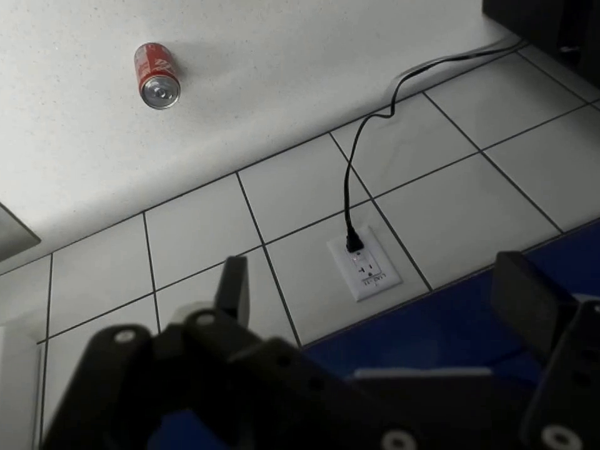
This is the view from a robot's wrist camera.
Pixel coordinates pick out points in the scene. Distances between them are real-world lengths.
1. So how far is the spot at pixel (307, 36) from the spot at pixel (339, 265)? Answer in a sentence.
The spot at pixel (339, 265) lies at a distance from the spot at pixel (307, 36) of about 38.0 cm.
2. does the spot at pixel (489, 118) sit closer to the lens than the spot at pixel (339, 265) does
Nope.
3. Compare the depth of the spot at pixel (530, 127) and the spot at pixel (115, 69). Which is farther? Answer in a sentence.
Given the spot at pixel (530, 127) and the spot at pixel (115, 69), the farther one from the lens is the spot at pixel (530, 127).
